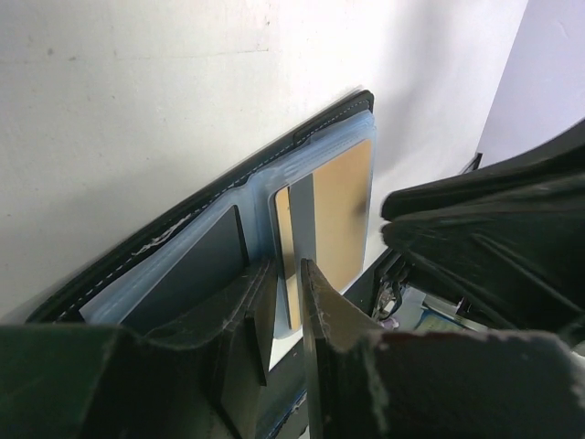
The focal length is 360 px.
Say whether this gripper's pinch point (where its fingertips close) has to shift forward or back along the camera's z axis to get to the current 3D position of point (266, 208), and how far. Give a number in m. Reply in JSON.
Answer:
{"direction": "back", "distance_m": 0.028}

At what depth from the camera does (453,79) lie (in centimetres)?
29.2

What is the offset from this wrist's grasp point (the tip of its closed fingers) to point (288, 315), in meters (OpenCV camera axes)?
(0.001, 0.026, 0.014)

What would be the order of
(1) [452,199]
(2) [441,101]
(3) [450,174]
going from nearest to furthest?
1. (1) [452,199]
2. (2) [441,101]
3. (3) [450,174]

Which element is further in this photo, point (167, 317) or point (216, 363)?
point (167, 317)

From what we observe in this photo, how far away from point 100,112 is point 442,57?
0.800ft

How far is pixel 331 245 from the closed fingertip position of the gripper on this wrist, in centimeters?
3.0

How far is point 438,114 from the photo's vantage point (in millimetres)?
293

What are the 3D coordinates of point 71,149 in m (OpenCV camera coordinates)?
(-0.046, -0.015, 0.073)

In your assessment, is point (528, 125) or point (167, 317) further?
point (528, 125)

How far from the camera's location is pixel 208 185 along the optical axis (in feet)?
0.358

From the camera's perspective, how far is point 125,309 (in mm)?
88

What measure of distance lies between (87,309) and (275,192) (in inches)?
2.51

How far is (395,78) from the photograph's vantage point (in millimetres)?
194

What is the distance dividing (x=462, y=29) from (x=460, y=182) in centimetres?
16.4

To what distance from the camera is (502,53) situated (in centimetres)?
42.9

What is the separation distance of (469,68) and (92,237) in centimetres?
34.5

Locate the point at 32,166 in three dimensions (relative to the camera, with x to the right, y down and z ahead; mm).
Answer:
(-51, -11, 69)

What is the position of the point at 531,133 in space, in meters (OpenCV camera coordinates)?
(0.360, -0.136, 0.542)

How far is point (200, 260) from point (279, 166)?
0.130 ft

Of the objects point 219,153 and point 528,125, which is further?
point 528,125

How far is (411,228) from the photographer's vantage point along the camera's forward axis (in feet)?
0.507

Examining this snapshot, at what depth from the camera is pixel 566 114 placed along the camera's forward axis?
508 mm

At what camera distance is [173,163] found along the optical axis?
9.6cm

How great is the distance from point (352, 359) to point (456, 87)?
12.94 inches

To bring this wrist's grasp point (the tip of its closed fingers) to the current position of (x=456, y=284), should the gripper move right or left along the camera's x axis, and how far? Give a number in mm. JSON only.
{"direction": "right", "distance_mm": 76}

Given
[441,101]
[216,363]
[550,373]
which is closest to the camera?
[550,373]
